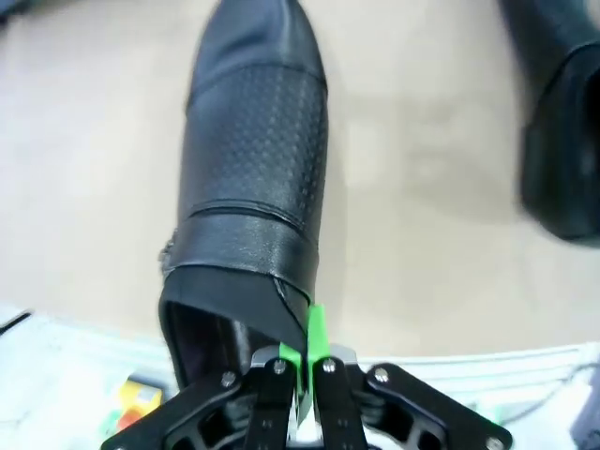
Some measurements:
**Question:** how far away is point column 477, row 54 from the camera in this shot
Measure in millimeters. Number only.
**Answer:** 207

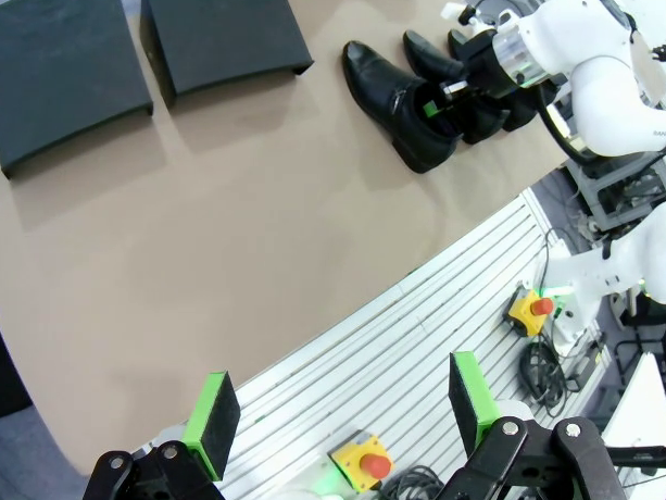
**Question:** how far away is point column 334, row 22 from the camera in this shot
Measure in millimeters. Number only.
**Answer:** 673

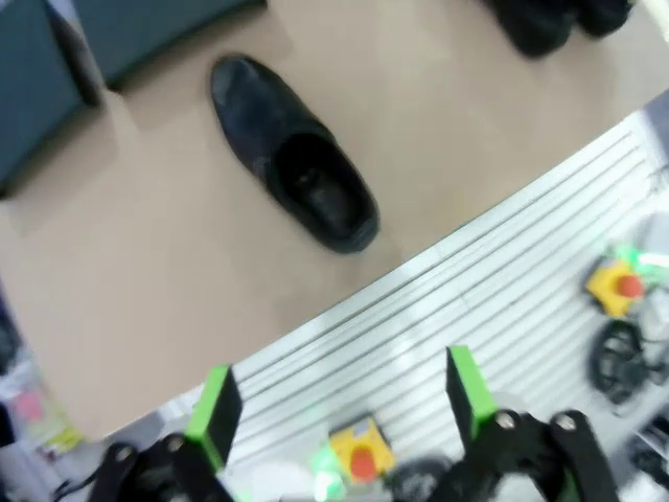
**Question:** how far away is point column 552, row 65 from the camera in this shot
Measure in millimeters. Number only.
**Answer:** 418

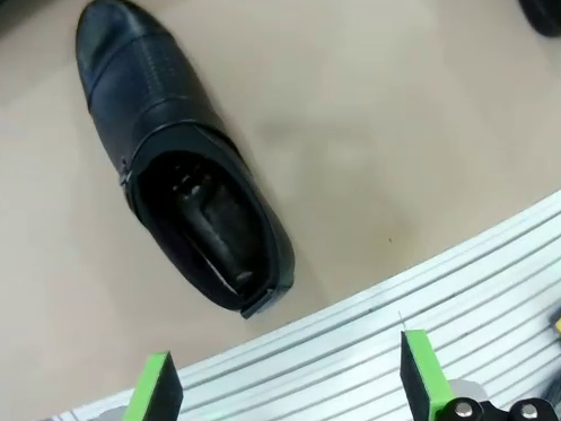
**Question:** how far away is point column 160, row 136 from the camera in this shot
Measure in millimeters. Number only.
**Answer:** 225

